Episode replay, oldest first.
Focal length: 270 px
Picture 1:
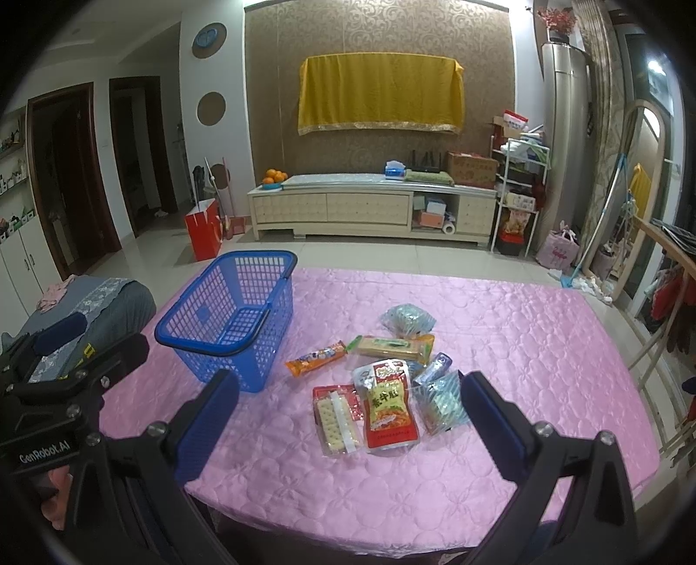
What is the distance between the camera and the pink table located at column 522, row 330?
46.6 cm

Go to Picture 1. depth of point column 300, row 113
151.9 cm

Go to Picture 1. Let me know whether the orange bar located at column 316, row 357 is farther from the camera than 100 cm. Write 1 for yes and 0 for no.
0

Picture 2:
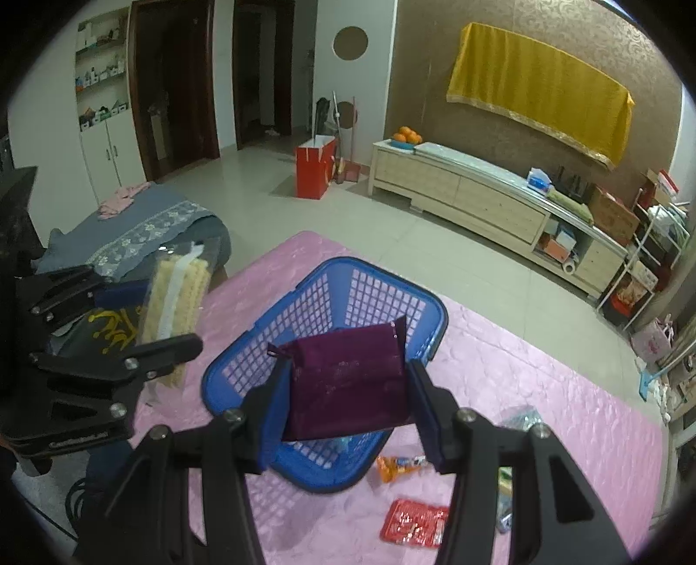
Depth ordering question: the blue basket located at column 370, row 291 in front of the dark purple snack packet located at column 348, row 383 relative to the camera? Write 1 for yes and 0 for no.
0

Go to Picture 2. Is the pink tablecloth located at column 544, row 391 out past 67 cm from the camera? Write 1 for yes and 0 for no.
0

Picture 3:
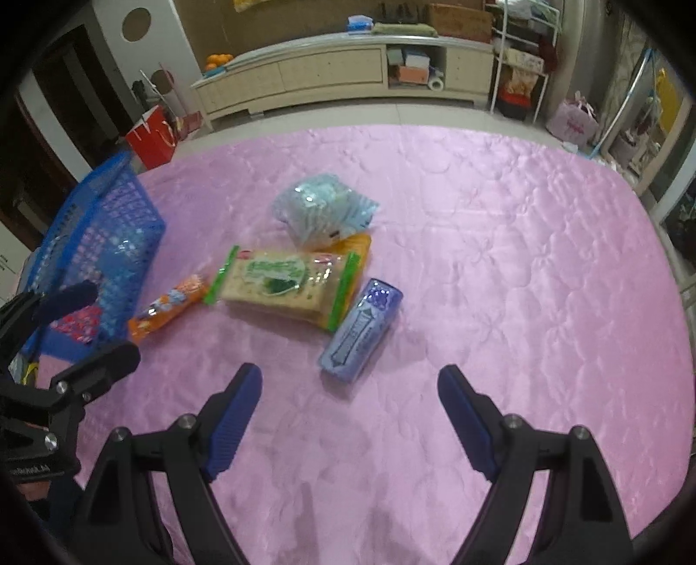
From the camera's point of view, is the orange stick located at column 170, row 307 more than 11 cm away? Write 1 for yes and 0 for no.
1

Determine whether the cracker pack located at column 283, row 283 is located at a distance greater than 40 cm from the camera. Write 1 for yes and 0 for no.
0

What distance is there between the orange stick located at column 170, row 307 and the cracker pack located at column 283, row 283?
11.9 cm

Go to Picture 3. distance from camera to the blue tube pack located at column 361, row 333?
18.3 cm

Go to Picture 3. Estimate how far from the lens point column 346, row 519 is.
14.1 cm

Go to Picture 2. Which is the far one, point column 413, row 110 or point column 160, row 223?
point column 413, row 110

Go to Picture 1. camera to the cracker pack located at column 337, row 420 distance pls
33.1 cm

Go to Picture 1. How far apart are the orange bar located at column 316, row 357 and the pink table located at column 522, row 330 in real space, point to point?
41.7 cm

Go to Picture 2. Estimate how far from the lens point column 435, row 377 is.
38.1 cm

